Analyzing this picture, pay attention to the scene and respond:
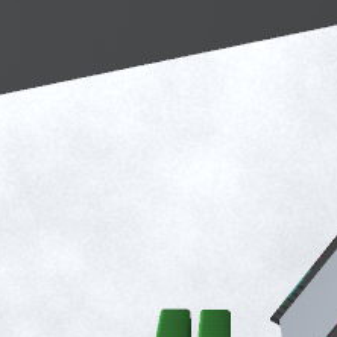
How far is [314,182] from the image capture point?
14.8 cm

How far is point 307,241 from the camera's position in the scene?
0.511 feet

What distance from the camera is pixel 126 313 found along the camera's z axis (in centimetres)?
16.9

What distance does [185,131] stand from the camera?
145mm

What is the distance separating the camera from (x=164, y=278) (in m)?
0.164

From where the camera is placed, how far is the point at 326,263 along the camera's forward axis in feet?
0.511
